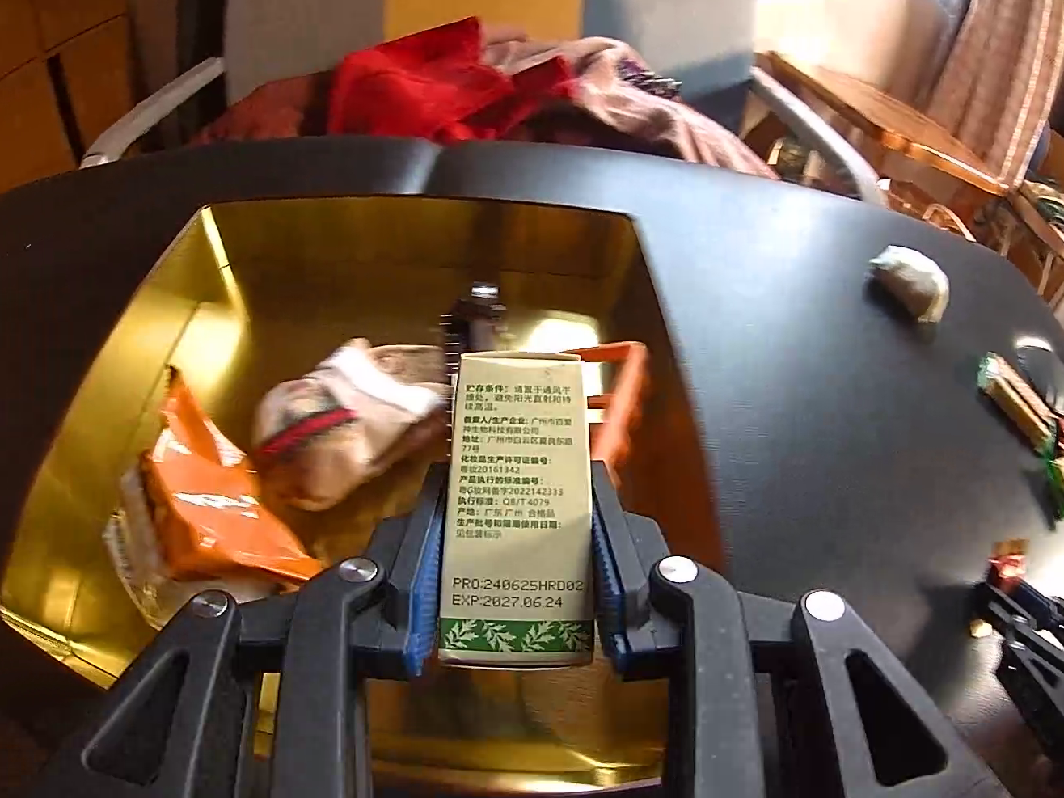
The open gold-lined box at <120, 425> stays put while the orange packet is moved to it. Is that move closer to the camera or farther from the camera? farther
Which side of the image would the small green-and-cream carton at <517, 506> move toward on its way to the open gold-lined box at <120, 425>, the left or the right? left
In terms of the image's left and right, which way does the small green-and-cream carton at <517, 506> go to reach the orange packet? left
camera-relative depth of the open gold-lined box at <120, 425> versus the small green-and-cream carton at <517, 506>: farther or closer? farther
which way does the open gold-lined box at <120, 425> need to move to get to the orange plastic rack at <619, 410>? left or right? right
If the orange packet were pushed to the orange plastic rack at <619, 410>, would it move closer to the viewer or farther from the viewer? farther
Is the small green-and-cream carton at <517, 506> skinnier than 7 cm? yes
